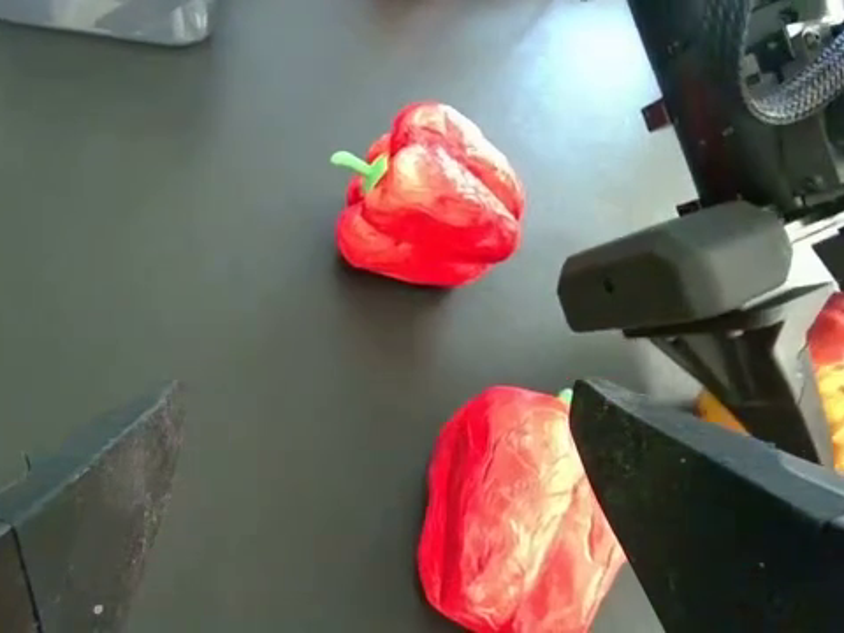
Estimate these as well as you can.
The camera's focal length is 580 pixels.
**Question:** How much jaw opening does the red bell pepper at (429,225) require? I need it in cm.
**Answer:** About 8.1cm

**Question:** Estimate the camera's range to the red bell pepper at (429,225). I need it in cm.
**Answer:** About 23.4cm

